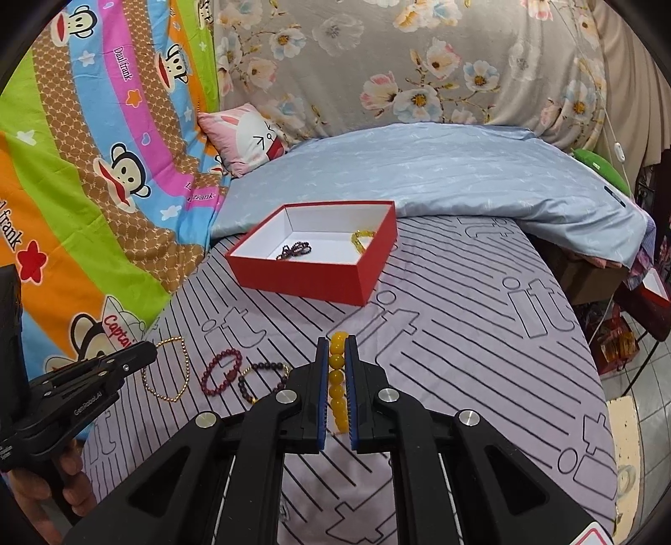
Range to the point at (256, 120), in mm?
984mm
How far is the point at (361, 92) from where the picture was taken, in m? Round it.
0.93m
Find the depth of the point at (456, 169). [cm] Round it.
57cm
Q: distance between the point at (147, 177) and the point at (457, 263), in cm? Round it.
79cm
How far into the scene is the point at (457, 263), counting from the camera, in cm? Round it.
35cm
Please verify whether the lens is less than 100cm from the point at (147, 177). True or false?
true
